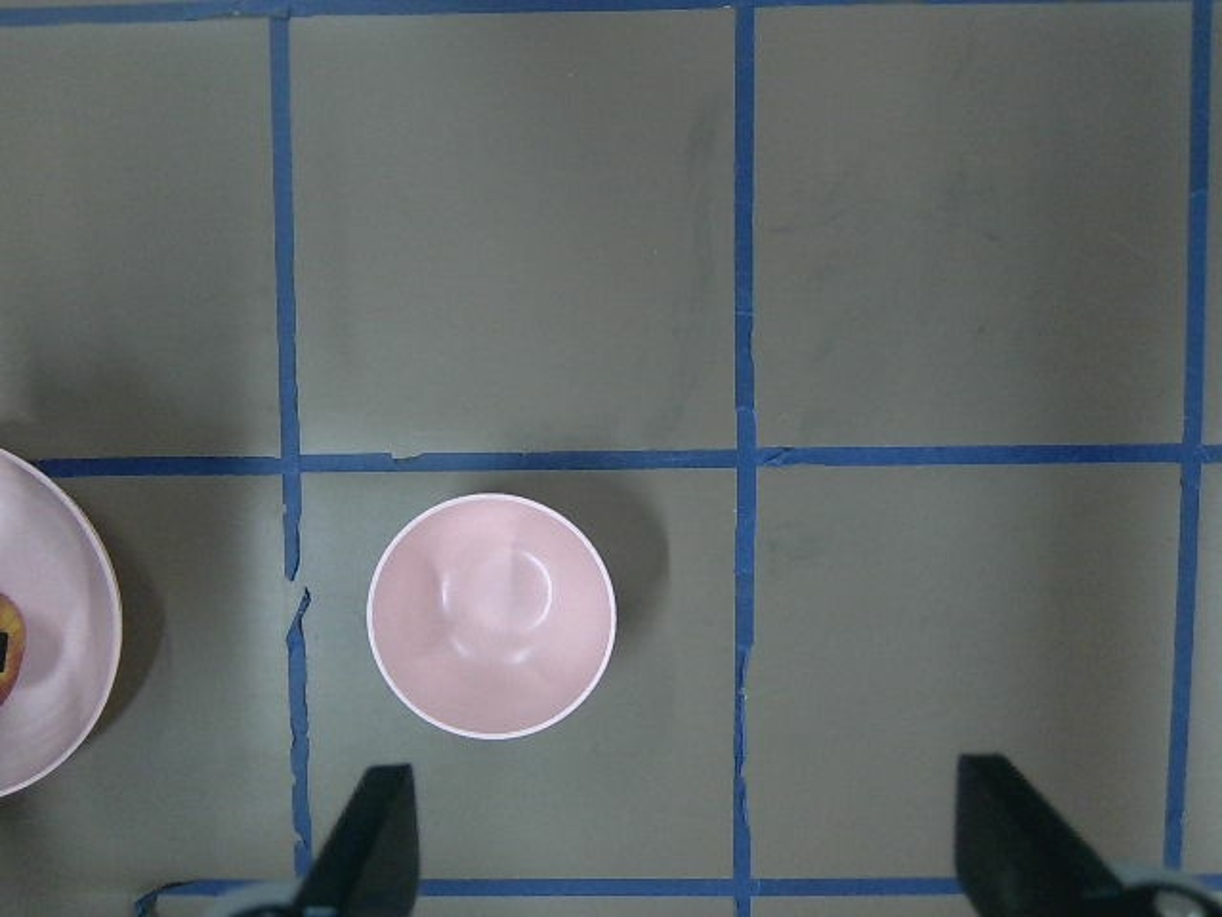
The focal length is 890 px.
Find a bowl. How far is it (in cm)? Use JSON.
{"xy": [491, 616], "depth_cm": 47.3}
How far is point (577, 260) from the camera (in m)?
0.46
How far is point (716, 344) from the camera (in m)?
0.46
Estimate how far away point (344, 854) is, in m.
0.12
